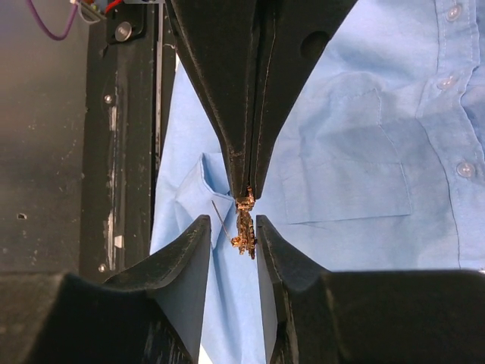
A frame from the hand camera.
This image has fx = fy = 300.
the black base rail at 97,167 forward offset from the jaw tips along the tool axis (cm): 21.3
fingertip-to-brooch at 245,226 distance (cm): 1.3
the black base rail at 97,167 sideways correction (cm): 20.4 left
